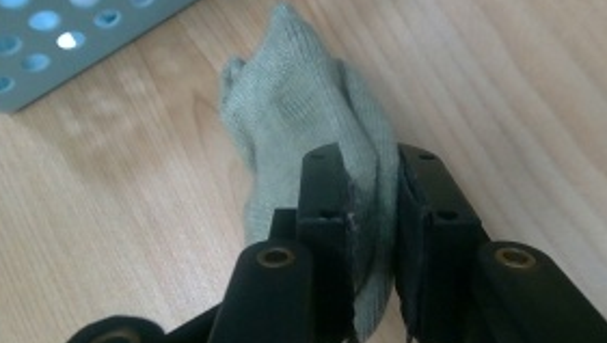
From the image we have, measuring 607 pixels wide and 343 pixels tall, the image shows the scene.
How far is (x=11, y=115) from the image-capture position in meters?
0.19

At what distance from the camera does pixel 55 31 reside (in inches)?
6.29

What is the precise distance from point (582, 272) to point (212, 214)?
0.13m

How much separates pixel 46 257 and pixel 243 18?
0.12 m

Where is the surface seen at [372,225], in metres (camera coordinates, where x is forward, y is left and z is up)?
(0.095, -0.014, -0.011)

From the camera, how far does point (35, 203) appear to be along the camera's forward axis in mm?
183

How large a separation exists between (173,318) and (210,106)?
7.9 centimetres

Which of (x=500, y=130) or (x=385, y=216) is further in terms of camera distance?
(x=500, y=130)

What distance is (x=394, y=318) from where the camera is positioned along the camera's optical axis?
0.16 m

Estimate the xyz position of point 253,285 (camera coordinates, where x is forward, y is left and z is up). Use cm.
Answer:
(6.7, 0.7, -1.6)

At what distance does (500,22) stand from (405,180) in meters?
0.12

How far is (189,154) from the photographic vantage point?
0.18 metres

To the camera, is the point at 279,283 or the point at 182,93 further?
the point at 182,93

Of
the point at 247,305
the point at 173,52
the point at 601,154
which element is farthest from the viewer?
the point at 173,52

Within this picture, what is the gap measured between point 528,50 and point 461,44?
2.5 centimetres

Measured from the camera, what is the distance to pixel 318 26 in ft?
0.61

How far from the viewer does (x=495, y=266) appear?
0.07 metres

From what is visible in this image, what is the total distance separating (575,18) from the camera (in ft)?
0.58

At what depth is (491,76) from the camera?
0.574ft

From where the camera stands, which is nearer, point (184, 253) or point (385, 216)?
point (385, 216)

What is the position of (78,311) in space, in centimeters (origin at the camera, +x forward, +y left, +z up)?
(17.4, 8.1, -5.1)

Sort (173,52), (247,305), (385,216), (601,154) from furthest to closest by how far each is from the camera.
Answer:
(173,52) > (601,154) > (385,216) > (247,305)

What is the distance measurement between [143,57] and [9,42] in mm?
48
